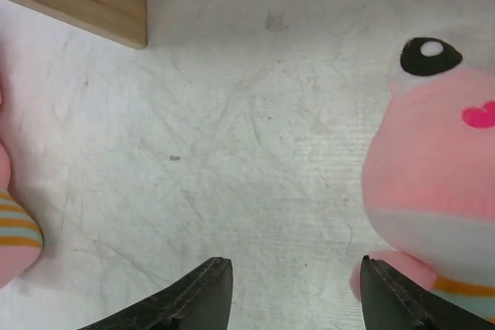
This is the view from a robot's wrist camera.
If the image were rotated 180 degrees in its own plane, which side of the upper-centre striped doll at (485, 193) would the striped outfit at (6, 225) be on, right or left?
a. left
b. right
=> b
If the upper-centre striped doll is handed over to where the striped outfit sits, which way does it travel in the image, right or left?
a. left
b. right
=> a
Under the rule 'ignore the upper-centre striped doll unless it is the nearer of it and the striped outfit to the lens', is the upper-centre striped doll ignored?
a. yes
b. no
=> b
